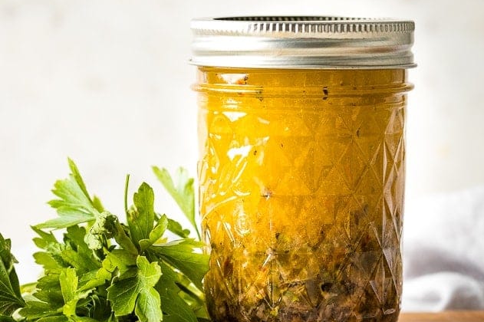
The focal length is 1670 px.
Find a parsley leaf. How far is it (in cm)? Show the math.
Location: (179, 192)
Edges: (157, 165), (200, 236)
Size in pixels = √((200 - 157)² + (236 - 165)²) = 83 px
Actual size ≈ 2.9 cm
Distance = focal length × actual size / size in pixels = 1670 × 2.9 / 83 = 58.3 cm
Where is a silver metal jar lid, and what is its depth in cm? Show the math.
Location: (302, 42)
Edges: (193, 41), (412, 44)
Size in pixels = √((412 - 193)² + (44 - 41)²) = 219 px
Actual size ≈ 6.8 cm
Distance = focal length × actual size / size in pixels = 1670 × 6.8 / 219 = 51.9 cm
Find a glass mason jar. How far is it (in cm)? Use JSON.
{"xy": [304, 175], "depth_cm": 52.0}
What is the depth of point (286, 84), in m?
0.52
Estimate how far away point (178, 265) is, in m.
0.54
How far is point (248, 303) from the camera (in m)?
0.53
